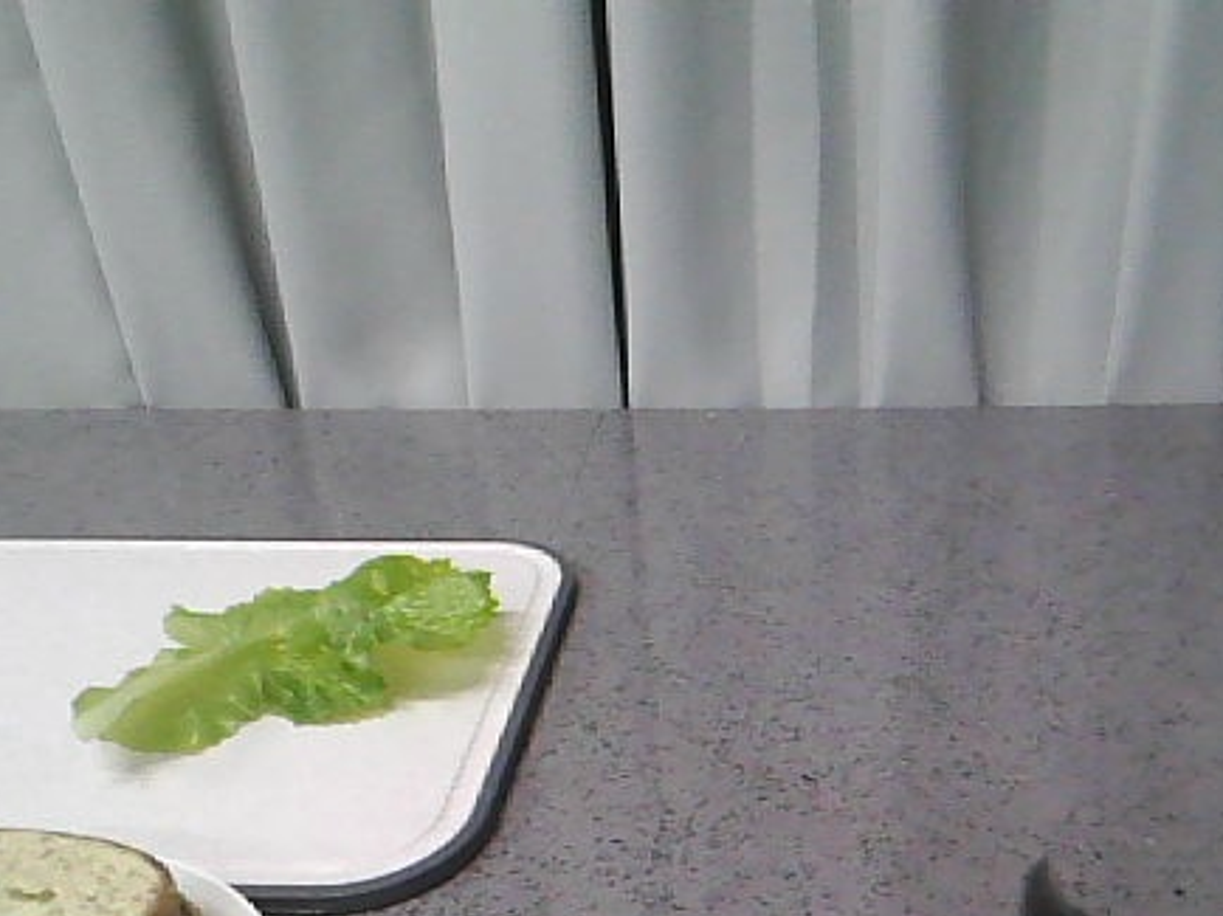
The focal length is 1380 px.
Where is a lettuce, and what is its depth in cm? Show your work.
Location: (297, 655)
Edges: (73, 710), (497, 605)
Span in the image = sqrt((497 - 73)^2 + (710 - 605)^2) = 437 px
Actual span: about 15.1 cm
Distance from the camera = focal length * actual span / span in the image = 1380 * 15.1 / 437 = 47.7 cm
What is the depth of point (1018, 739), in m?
0.496
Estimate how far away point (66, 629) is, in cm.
57.6
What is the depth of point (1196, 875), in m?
0.429
